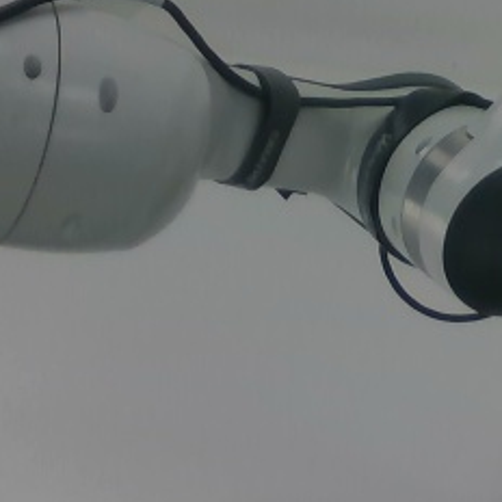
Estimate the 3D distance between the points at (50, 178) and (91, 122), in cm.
2.7
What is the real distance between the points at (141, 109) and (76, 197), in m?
0.04
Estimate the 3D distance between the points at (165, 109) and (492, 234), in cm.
18.4
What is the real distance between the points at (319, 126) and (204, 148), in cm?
14.7
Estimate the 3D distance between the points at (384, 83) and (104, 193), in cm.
25.5
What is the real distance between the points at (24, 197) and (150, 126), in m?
0.06
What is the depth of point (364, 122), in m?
0.73
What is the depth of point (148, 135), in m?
0.54
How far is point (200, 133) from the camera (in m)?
0.57
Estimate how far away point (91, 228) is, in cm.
54.1
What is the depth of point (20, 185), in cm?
51.9
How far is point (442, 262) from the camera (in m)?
0.66
